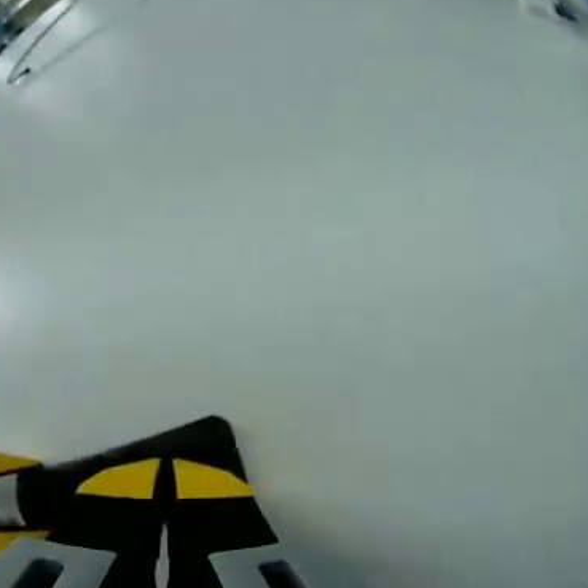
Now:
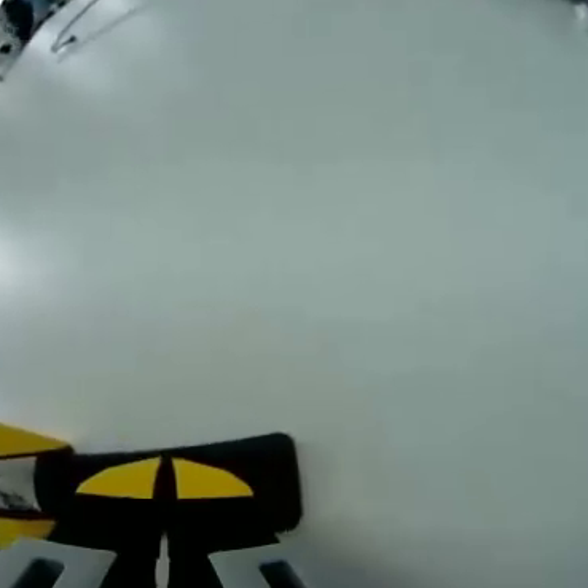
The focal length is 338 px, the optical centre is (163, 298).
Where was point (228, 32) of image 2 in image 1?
[179, 49]
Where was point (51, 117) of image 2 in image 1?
[14, 145]
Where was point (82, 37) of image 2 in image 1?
[38, 67]
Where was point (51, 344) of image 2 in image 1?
[29, 369]
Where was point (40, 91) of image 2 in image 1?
[3, 120]
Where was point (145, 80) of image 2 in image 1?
[102, 103]
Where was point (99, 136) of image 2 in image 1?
[61, 161]
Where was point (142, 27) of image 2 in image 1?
[98, 50]
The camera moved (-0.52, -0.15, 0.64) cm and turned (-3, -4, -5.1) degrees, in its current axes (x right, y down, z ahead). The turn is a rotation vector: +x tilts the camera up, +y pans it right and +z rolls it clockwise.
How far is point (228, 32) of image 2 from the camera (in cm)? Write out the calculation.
In image 1: (179, 49)
Lens distortion: too large to triangulate
Depth by eye: about 20.7 cm
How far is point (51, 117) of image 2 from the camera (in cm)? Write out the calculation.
In image 1: (14, 145)
Lens distortion: too large to triangulate
Depth by eye: about 36.1 cm
